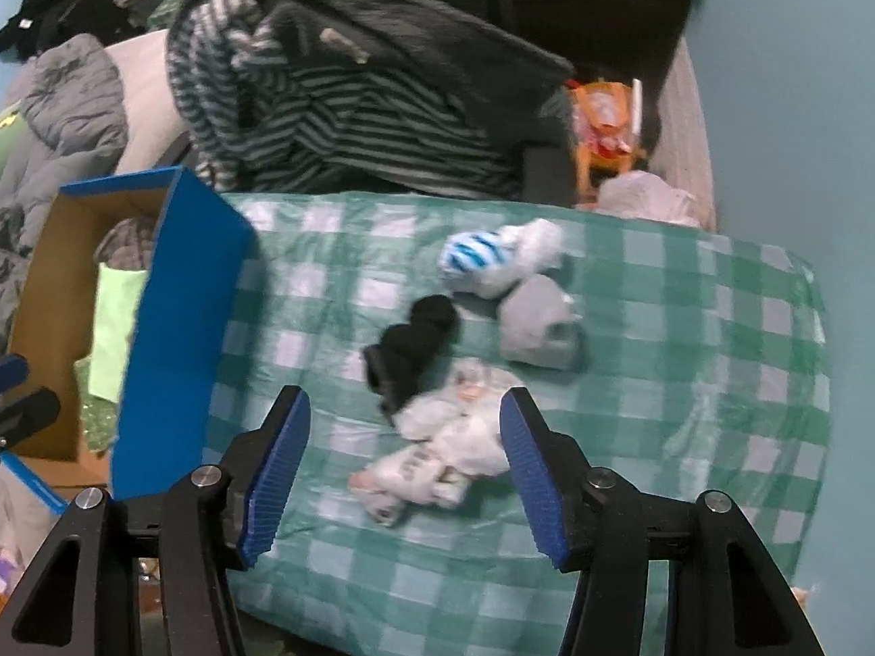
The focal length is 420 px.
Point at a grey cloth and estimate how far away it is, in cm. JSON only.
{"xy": [540, 323], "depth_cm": 25.4}
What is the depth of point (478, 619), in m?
0.239
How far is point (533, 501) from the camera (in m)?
0.084
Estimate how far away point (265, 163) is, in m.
0.572
